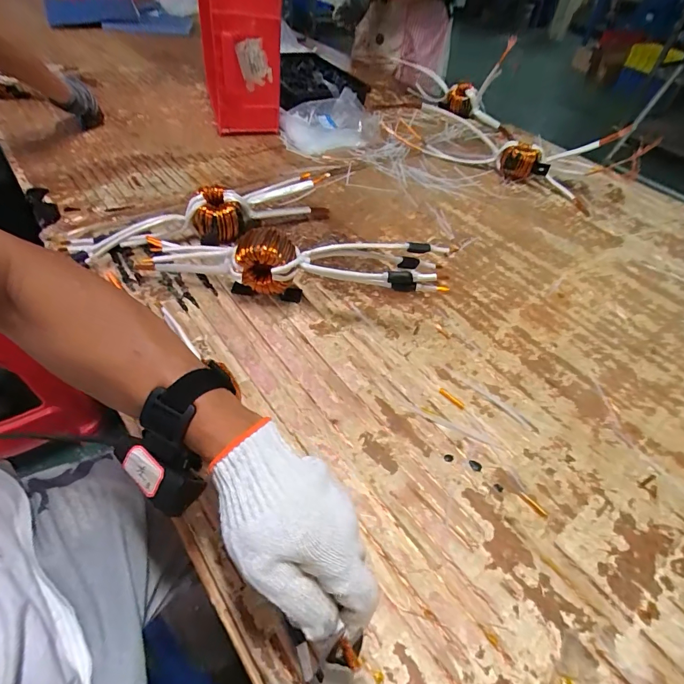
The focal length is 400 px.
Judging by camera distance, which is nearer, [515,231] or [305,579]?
[305,579]

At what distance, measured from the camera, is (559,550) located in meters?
0.392

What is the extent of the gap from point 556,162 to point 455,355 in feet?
2.041

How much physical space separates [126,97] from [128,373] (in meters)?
1.049

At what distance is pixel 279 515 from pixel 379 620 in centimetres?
17.6

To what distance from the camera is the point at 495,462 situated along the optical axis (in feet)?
1.473

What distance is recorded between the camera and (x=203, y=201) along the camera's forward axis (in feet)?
2.006

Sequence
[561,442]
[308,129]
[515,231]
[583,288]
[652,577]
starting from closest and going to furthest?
1. [652,577]
2. [561,442]
3. [583,288]
4. [515,231]
5. [308,129]

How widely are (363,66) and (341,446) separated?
136.1 centimetres

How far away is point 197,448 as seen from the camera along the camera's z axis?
10.61 inches

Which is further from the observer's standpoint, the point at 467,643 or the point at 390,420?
the point at 390,420

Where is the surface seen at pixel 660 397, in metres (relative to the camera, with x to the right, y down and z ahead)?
(0.429, 0.075, 0.535)

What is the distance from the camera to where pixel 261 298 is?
0.583m

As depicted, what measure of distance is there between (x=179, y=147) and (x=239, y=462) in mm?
834

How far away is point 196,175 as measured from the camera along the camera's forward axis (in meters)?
0.806

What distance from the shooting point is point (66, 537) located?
1.293 ft

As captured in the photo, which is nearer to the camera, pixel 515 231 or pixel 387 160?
pixel 515 231

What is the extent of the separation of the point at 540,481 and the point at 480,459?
6.8cm

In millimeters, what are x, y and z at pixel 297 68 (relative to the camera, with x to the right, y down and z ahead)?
(-128, -796, 1153)

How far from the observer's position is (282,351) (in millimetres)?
524

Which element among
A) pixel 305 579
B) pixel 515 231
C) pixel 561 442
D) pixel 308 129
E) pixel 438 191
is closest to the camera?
pixel 305 579

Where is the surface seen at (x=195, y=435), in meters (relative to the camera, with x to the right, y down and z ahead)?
(-0.099, 0.063, 0.268)

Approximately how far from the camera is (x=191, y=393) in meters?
0.281
